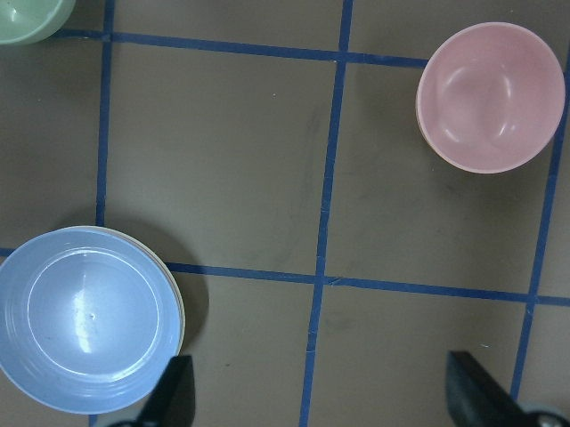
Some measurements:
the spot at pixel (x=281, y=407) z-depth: 481 millimeters.
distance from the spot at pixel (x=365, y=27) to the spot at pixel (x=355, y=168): 145 millimeters.
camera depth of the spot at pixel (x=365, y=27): 426 millimeters.
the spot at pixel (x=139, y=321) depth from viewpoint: 460 millimeters.
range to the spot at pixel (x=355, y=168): 446 millimeters.
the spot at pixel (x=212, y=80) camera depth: 435 millimeters.
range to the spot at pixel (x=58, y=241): 432 millimeters.
